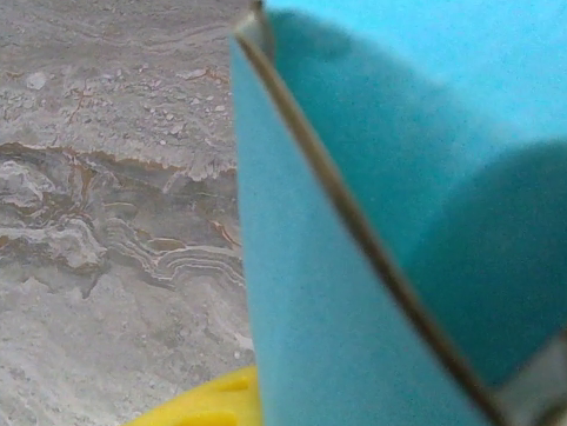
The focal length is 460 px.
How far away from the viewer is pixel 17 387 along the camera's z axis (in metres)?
0.194

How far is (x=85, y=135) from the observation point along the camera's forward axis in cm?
22.3

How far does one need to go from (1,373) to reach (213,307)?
98 mm

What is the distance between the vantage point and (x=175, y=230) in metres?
0.206

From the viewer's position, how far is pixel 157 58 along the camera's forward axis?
0.757 ft

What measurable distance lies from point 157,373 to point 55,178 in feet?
0.345

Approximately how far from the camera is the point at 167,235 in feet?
0.674

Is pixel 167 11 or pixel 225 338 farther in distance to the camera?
pixel 167 11

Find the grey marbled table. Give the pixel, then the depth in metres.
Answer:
(44, 173), 0.220 metres

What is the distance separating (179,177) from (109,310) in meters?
0.067

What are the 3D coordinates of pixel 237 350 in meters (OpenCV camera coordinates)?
(-0.019, 0.057, 0.189)

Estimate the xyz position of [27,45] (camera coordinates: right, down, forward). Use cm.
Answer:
(-13.6, -8.9, 24.1)

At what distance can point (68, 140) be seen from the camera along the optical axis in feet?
0.733

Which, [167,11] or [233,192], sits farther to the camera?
[167,11]

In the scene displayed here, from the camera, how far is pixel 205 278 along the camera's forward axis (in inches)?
7.82

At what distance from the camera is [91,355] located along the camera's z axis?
19.5 centimetres

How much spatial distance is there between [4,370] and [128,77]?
14.8cm

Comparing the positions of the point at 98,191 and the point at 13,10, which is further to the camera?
the point at 13,10
